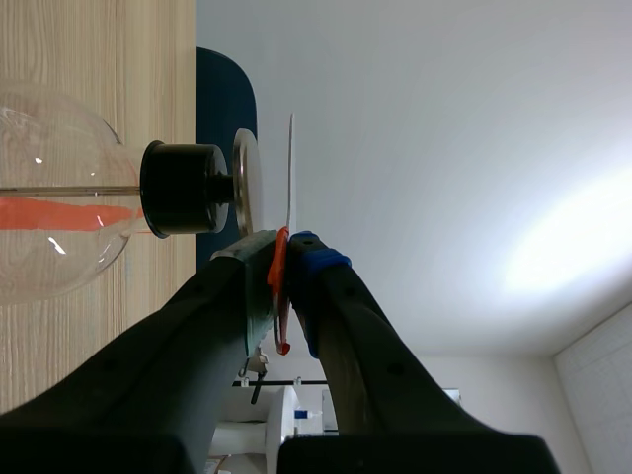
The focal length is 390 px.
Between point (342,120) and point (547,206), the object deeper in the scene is point (547,206).
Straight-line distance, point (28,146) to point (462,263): 1675 mm.
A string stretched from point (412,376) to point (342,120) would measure 1114 mm.
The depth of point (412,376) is 65 mm.
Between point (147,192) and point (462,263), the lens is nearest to point (147,192).
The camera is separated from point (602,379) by 2046 mm.
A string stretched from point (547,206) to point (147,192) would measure 1522 mm.
